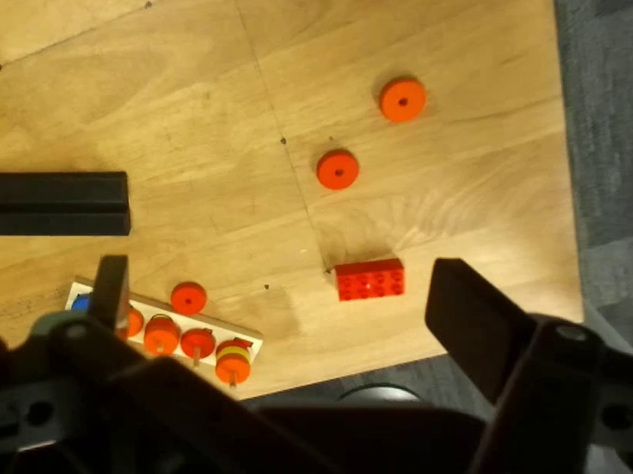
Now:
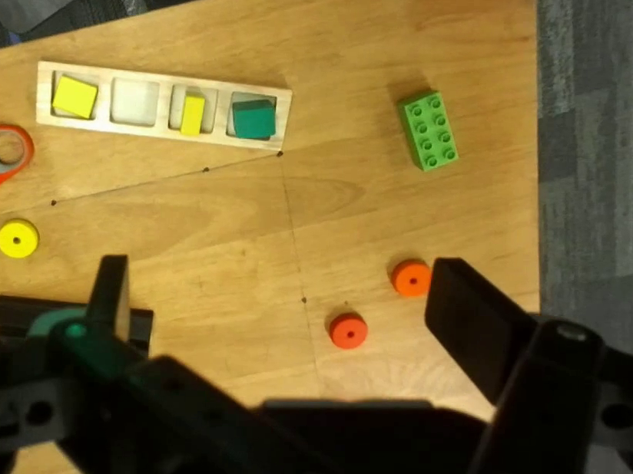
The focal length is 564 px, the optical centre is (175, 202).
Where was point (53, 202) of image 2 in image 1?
out of view
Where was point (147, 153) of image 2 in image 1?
out of view
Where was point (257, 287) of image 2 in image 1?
[230, 132]
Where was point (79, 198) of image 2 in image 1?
[24, 58]
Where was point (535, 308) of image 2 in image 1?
[560, 118]
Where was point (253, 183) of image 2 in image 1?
[204, 12]
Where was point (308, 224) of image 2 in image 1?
[273, 52]
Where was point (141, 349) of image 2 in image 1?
[120, 212]
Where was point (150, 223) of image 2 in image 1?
[103, 76]
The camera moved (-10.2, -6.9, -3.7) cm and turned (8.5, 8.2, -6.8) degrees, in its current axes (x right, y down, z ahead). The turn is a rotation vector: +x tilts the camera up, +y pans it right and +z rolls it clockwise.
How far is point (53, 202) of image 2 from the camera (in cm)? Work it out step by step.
Same point in image 1: out of view, so can't triangulate
Estimated depth ≈ 52.3 cm
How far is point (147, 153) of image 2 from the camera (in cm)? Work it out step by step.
Same point in image 1: out of view, so can't triangulate
Estimated depth ≈ 50.8 cm
